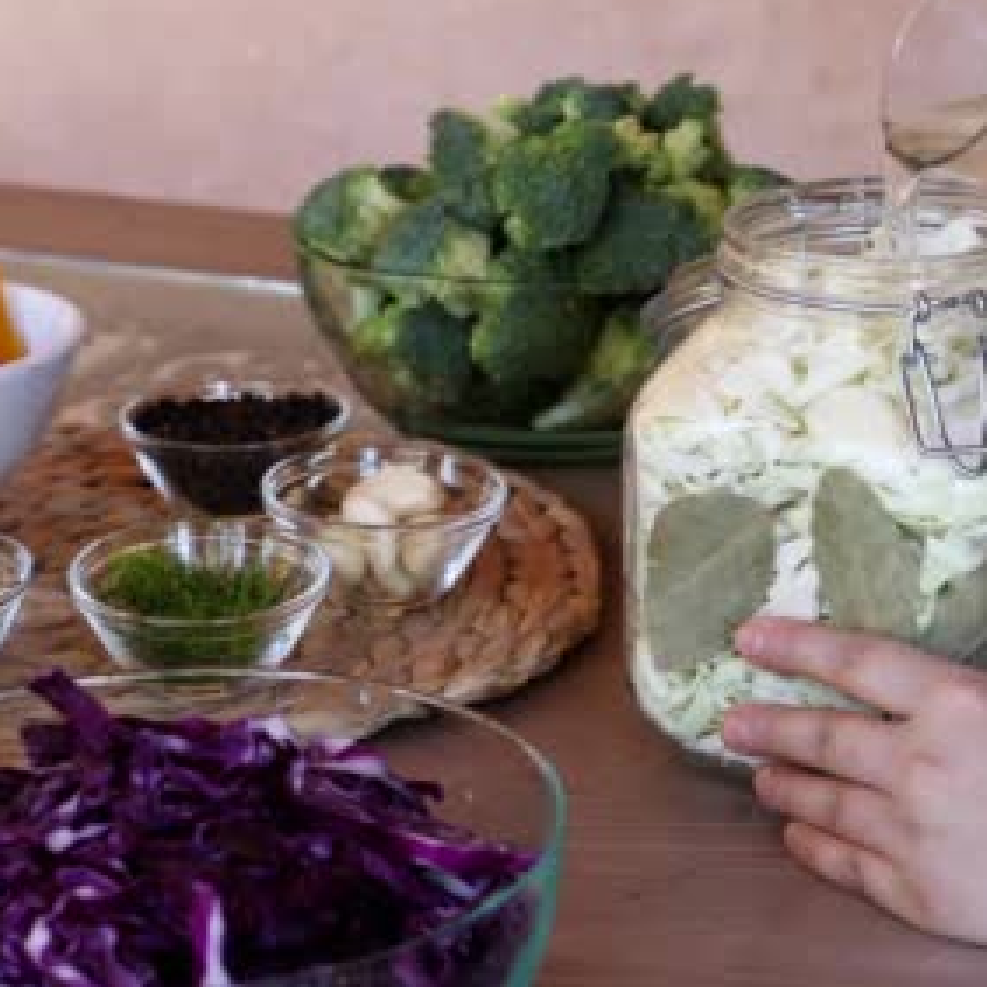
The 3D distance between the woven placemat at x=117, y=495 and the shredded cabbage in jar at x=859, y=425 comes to 0.40 m.
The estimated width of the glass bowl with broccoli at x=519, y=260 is 0.17 m.
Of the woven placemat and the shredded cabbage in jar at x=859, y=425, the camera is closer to the shredded cabbage in jar.
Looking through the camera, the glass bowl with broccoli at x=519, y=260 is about 1.66 m away.
